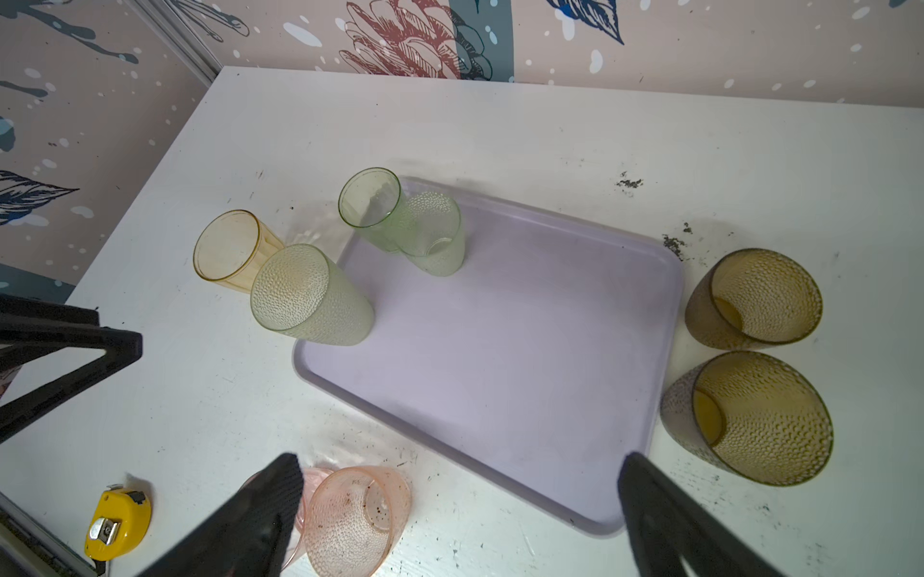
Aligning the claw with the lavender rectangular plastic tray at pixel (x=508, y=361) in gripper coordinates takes 5.3 cm right and 13.6 cm down.
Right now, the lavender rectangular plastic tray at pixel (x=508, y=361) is 25.5 cm from the gripper tips.
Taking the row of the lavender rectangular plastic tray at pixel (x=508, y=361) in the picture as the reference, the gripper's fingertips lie below it.
